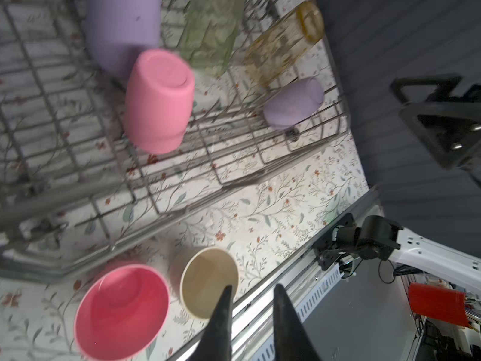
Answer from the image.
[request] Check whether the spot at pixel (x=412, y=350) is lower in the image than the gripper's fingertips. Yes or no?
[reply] Yes.
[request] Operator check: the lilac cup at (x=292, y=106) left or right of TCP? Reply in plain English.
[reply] The lilac cup at (x=292, y=106) is positioned to the gripper's right.
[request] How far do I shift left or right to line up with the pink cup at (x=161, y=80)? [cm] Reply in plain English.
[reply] The left/right gap between the gripper fingers and the pink cup at (x=161, y=80) measures 9.4 cm left.
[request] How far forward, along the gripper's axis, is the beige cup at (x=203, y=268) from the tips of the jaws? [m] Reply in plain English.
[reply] In the pointing direction, the distance still to close between the jaws and the beige cup at (x=203, y=268) is 0.162 m.
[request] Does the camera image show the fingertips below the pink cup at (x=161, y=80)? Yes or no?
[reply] Yes.
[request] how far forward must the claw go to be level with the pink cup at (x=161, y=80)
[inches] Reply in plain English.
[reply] Depth-wise, along the approach, the pink cup at (x=161, y=80) lies in front of the fingers by 6.6 in.
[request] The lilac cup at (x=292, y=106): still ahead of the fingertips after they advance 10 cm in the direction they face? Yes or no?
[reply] Yes
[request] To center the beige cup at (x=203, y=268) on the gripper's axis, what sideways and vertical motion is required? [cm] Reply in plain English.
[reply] The sideways and vertical offset from the gripper's axis to the beige cup at (x=203, y=268) is 7.7 cm left and 17.1 cm down.
